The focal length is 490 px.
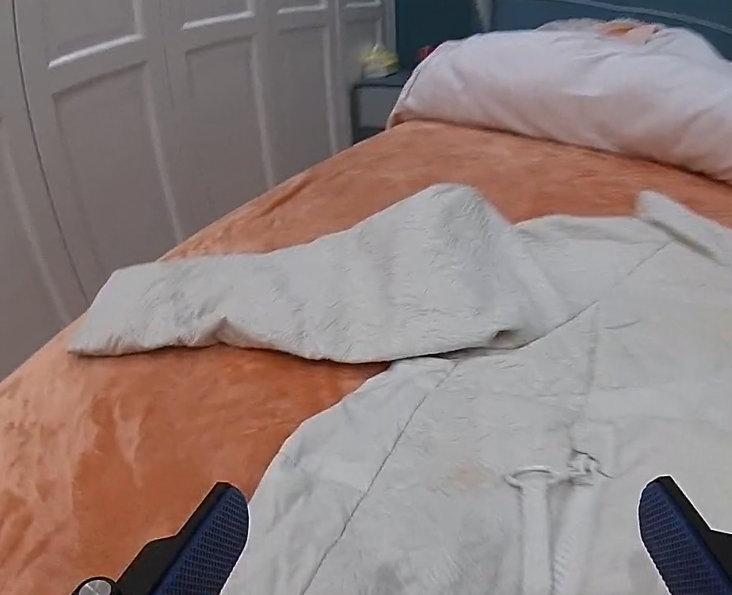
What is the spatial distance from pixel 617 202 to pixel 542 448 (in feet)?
1.691

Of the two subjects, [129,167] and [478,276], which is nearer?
[478,276]

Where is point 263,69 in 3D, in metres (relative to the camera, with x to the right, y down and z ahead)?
(-0.343, -0.719, 1.418)

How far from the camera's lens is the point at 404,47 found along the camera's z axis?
199.4cm

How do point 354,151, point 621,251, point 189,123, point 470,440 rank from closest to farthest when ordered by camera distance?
point 470,440 → point 621,251 → point 354,151 → point 189,123

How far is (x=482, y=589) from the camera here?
6.54 inches

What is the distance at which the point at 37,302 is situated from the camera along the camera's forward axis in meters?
0.938

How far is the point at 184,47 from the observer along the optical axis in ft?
3.706

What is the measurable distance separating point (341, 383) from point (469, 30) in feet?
6.162

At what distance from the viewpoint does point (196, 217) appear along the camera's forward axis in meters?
1.337

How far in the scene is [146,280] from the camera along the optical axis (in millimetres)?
455

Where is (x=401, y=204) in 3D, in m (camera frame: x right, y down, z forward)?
(0.031, -0.085, 0.445)

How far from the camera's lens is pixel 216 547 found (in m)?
0.091

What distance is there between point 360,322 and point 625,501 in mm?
236

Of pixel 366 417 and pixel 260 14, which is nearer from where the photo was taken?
pixel 366 417

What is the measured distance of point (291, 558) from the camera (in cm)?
19.1

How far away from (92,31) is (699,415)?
4.121ft

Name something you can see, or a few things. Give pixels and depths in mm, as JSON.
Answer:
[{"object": "cream jacket", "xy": [601, 421], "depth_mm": 248}, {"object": "orange bedspread", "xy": [70, 445], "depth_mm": 313}]
